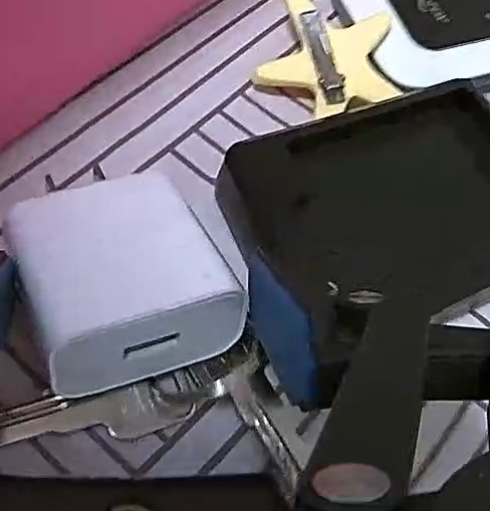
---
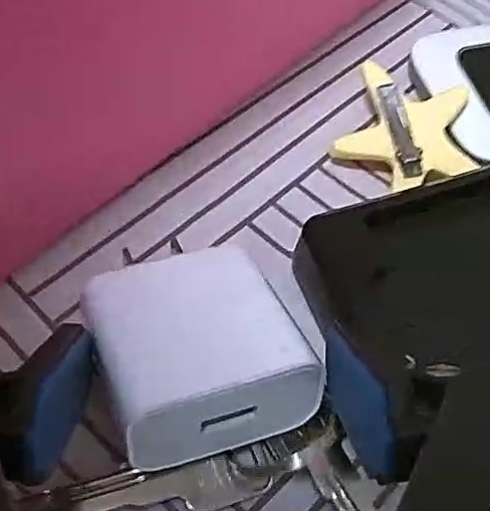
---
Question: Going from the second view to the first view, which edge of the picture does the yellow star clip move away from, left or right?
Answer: right

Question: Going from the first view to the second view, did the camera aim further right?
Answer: no

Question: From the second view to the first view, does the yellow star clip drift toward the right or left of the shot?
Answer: left

